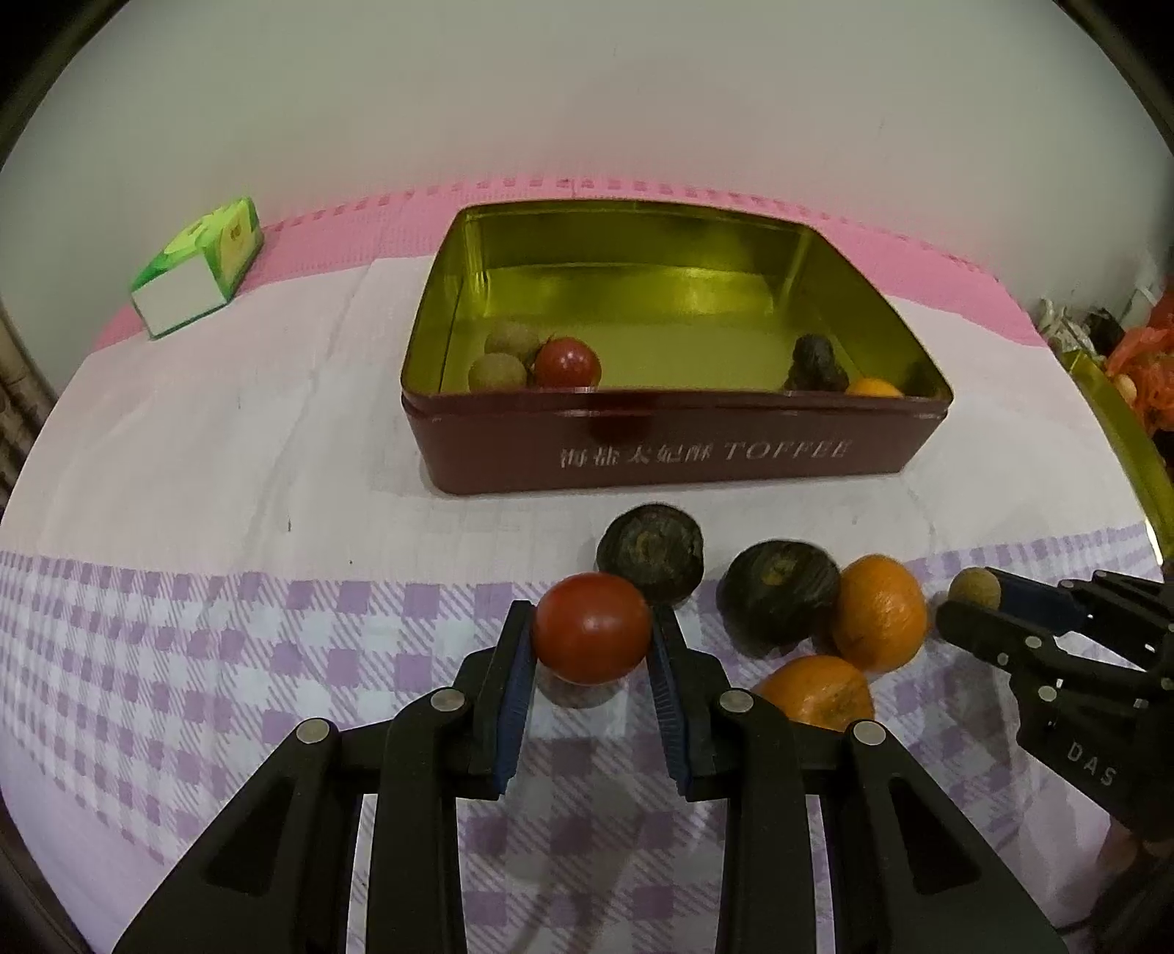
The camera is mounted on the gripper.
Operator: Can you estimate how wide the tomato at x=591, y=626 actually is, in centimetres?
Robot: 2.9 centimetres.
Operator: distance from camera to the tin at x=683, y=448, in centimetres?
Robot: 16.0 centimetres.
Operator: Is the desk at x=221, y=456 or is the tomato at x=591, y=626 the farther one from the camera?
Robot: The desk.
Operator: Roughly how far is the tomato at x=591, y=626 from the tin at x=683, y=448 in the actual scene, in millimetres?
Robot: 83 millimetres.
